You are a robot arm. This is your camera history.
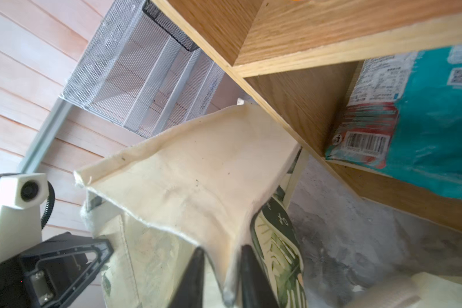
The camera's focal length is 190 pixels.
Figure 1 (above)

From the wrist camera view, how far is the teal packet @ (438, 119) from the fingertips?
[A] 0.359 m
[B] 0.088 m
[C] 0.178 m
[C]
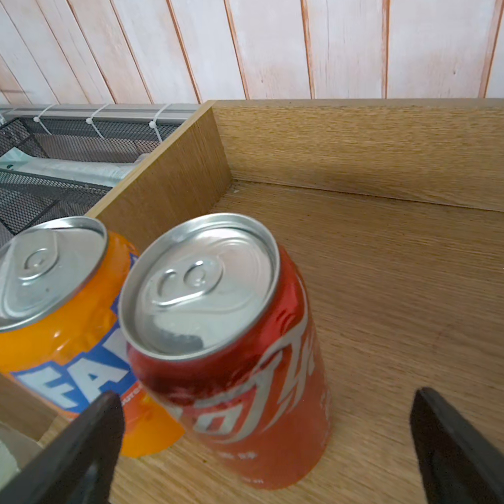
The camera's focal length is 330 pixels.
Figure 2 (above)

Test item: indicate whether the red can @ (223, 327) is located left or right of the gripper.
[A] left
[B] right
[A]
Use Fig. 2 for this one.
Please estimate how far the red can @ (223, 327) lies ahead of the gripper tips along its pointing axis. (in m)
0.011 m
